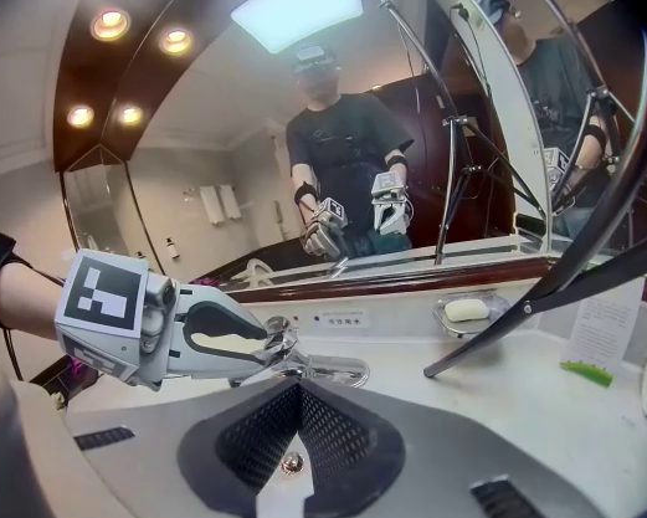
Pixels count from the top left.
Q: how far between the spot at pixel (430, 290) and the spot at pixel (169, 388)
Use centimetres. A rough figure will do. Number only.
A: 60
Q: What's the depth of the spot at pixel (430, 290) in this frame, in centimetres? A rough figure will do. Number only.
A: 28
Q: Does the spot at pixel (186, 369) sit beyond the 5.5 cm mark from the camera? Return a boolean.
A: true
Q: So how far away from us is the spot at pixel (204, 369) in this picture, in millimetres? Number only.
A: 132
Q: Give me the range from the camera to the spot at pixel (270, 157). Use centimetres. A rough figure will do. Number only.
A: 180
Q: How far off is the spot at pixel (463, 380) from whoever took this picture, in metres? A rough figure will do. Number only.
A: 0.20
